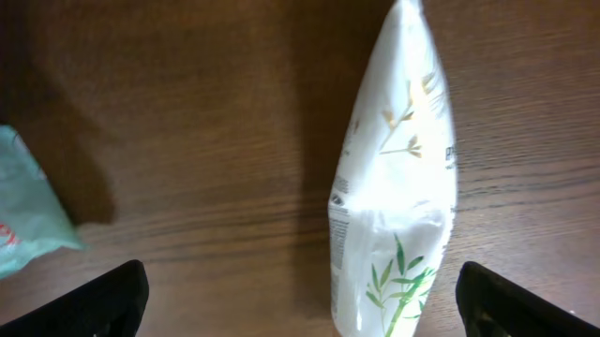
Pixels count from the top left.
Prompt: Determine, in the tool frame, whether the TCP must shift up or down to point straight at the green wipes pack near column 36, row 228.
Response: down

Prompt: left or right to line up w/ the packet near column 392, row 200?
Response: right

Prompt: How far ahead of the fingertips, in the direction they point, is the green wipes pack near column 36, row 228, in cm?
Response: 5.5

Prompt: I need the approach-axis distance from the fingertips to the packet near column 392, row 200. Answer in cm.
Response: 5.4

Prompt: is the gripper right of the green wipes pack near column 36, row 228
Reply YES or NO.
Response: YES

